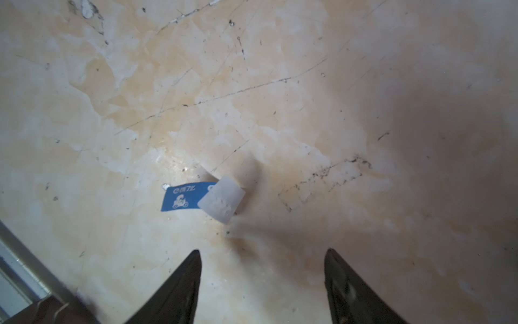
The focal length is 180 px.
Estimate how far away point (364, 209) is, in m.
0.114
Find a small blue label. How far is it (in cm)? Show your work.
Location: (182, 197)
Endpoints: (187, 183), (189, 208)
Span in the image = √((189 − 187)² + (208 − 183)²) = 25 px
Actual span ≈ 1.4 cm
Distance from the camera = focal length × actual span / span in the image = 180 × 1.4 / 25 = 10.1 cm
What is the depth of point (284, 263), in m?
0.120
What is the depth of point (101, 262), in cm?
13.1
